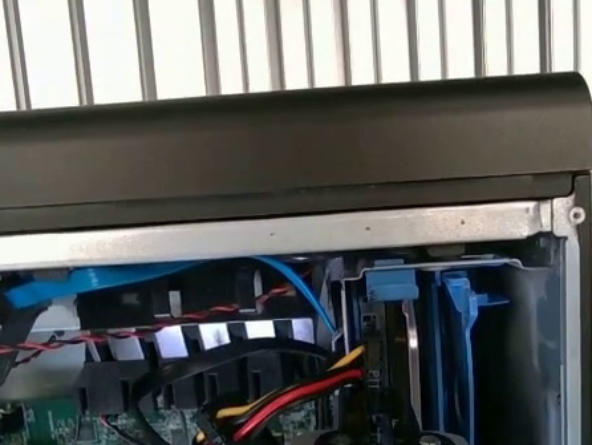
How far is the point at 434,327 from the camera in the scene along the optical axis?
20.8cm

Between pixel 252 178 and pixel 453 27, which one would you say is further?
pixel 453 27

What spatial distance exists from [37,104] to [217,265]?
0.651 feet

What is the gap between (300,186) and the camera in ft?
0.506

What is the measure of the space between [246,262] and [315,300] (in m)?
0.034

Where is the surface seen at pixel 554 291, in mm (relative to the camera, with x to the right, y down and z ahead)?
(85, 23, 164)

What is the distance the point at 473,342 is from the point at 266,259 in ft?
0.295

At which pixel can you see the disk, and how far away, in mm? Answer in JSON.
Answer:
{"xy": [396, 375], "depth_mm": 176}

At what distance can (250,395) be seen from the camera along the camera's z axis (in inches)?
9.47

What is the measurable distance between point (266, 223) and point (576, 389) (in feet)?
0.356

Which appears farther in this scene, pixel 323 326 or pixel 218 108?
pixel 323 326

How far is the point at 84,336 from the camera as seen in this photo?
0.239 metres

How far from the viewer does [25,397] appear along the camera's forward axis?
0.337 m

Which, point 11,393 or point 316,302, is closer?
point 316,302

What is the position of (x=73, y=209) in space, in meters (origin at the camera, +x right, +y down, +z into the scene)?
(-0.067, -0.004, 0.162)

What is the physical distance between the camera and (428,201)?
153 mm

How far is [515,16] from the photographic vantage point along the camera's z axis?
0.319m

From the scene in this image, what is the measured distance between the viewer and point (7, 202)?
0.163m
